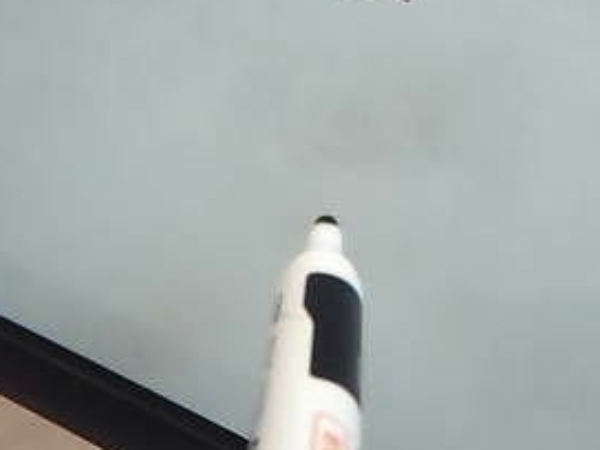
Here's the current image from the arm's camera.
Relative to the camera, is the spot at (415, 329) farther off than the spot at (60, 199)?
No.
Depth of the spot at (69, 89) from the viewer?
0.414 m.
What's the z-distance of the spot at (263, 148) from the camera?
0.370 m.
Of the spot at (115, 168) and the spot at (327, 444), which is a longer way from the camera?
The spot at (115, 168).
How far away from the viewer does the spot at (175, 373) sit?
0.446 m.
I need the actual distance from the spot at (327, 444) to the spot at (415, 329), not the on-screen one.
0.248 m.
